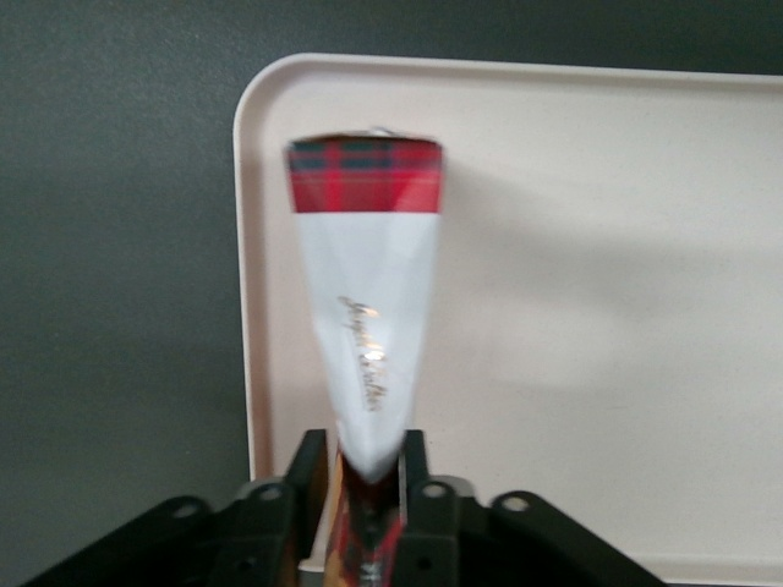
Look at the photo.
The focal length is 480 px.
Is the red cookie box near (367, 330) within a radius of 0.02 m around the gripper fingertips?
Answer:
no
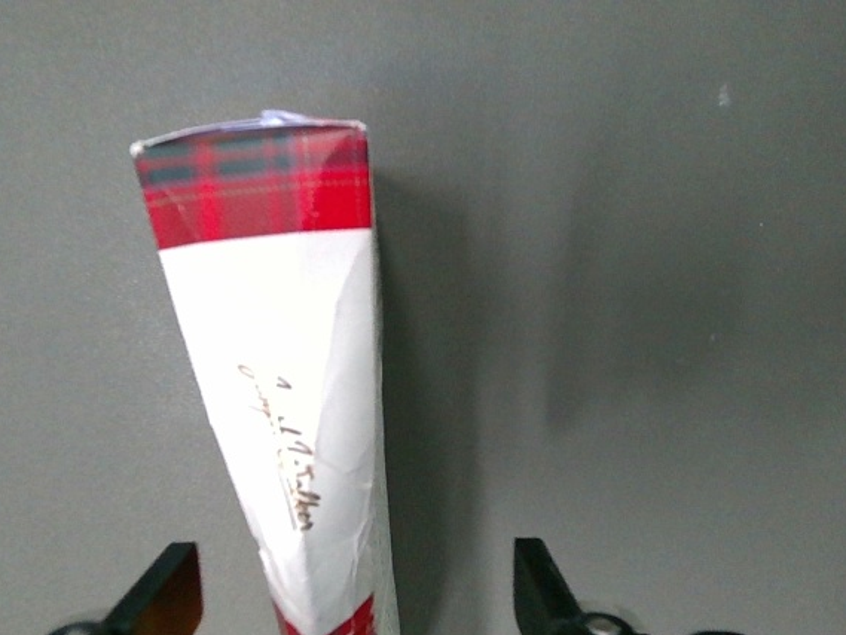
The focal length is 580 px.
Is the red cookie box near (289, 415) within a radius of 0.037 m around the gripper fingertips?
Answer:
no
